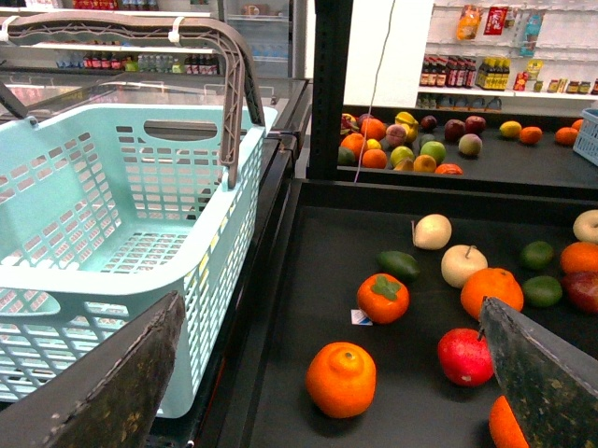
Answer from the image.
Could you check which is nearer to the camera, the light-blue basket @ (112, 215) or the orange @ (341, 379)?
orange
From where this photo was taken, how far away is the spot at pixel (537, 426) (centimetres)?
8.0
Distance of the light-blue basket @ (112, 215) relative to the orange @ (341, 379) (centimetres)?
39.8
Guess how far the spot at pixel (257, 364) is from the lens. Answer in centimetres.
43.4
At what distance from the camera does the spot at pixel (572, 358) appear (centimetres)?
7.4
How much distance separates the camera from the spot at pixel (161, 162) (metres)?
0.536
